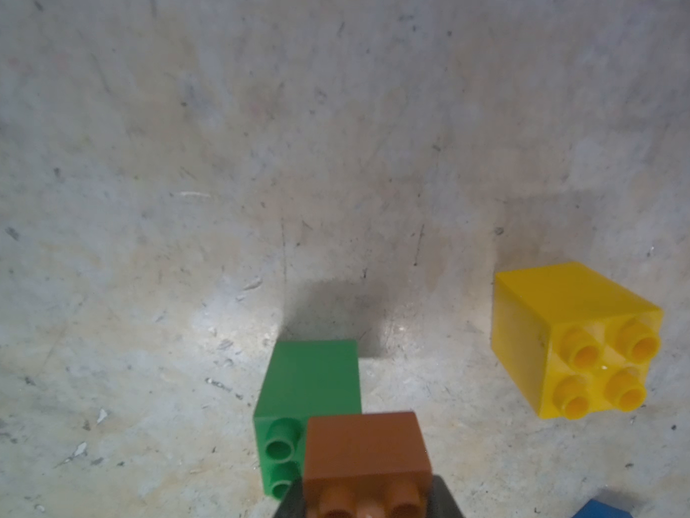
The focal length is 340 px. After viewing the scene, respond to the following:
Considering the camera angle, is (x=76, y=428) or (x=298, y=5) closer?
(x=298, y=5)

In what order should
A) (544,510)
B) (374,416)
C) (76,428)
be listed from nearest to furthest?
(374,416)
(76,428)
(544,510)

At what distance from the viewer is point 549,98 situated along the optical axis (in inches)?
4.08

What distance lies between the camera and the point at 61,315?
0.417ft

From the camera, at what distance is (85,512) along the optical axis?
6.28 inches

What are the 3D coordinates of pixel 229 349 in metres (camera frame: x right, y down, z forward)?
(-0.044, 0.033, 0.131)

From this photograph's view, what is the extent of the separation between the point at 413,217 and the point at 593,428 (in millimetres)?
135

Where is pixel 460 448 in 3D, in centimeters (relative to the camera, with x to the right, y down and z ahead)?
(5.5, 8.4, 14.9)

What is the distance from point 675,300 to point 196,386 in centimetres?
19.7

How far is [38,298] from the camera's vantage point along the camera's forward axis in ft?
0.410

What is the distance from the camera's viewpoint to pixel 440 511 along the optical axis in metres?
0.071

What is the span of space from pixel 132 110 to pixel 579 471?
0.236 meters

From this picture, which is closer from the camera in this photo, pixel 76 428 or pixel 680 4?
pixel 680 4

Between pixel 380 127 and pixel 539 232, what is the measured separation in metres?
0.066

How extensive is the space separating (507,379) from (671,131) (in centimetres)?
10.0

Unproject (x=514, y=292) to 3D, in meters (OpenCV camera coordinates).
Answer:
(0.057, 0.011, 0.107)

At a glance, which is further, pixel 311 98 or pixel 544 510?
pixel 544 510

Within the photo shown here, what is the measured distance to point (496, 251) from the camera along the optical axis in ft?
0.390

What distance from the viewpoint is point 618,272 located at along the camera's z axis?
121 mm

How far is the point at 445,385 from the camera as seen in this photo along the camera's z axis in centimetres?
13.7

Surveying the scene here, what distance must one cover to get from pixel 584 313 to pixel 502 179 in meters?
0.047

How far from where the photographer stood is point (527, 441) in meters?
0.148

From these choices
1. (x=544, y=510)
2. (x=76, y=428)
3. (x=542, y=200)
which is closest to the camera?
(x=542, y=200)
